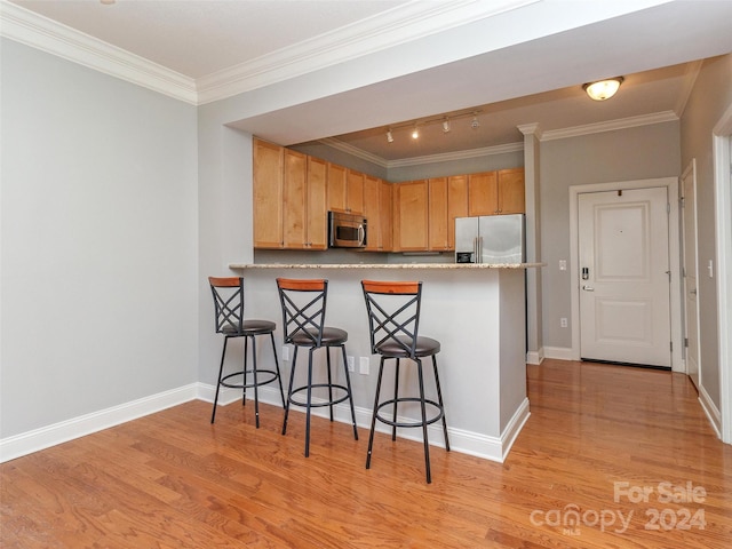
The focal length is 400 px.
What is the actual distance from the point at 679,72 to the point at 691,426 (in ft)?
9.12

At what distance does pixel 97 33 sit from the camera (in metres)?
2.70

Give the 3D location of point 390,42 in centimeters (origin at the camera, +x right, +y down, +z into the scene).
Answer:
(15, -146, 255)

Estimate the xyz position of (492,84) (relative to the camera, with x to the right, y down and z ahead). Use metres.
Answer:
(0.82, -1.24, 2.62)

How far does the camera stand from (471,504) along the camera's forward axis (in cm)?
193

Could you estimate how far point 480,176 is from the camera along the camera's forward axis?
5.36 metres

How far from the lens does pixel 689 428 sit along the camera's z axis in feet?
9.16

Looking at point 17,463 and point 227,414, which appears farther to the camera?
point 227,414

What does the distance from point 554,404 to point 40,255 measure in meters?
3.85

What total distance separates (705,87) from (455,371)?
2867 millimetres

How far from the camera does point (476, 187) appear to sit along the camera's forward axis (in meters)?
5.39

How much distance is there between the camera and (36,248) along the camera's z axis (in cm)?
254

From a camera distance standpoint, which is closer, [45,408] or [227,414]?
[45,408]

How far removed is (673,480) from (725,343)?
3.54ft

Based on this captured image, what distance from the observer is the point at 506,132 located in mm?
4863

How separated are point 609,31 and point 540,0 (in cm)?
38

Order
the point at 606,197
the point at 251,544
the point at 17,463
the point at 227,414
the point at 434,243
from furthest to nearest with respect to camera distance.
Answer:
the point at 434,243, the point at 606,197, the point at 227,414, the point at 17,463, the point at 251,544

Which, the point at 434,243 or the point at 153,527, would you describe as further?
the point at 434,243

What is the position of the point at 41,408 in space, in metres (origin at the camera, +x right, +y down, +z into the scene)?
(-2.06, 0.85, 2.57)

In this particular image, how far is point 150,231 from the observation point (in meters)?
3.18

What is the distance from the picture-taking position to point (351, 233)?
4.98 meters

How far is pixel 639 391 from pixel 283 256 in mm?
3691

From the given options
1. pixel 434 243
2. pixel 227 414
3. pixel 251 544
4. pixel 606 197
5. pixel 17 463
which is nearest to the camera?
pixel 251 544
